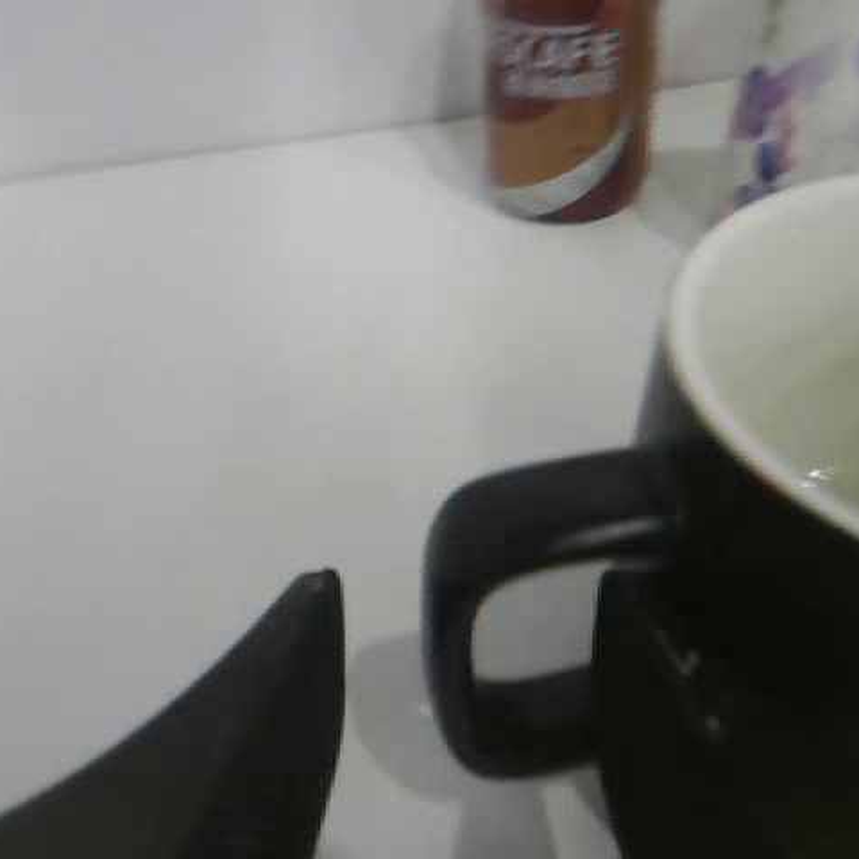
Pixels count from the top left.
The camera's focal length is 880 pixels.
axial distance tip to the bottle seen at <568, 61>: 18 centimetres
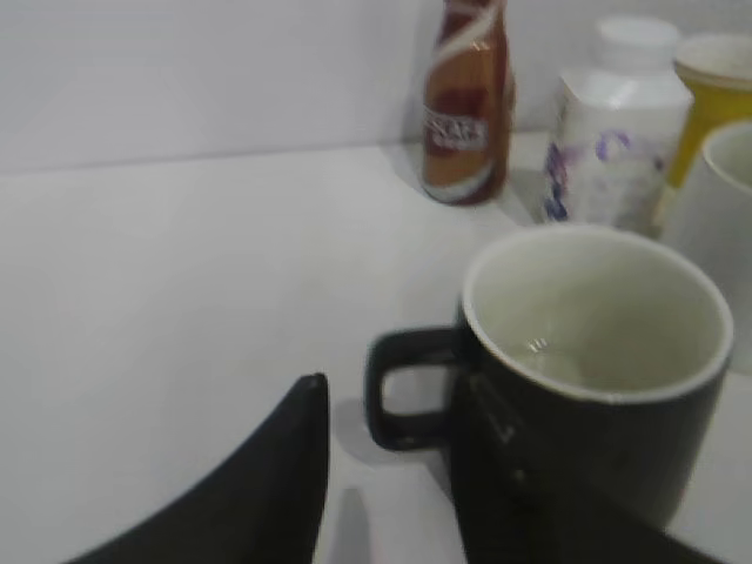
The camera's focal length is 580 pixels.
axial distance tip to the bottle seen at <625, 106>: 19 centimetres
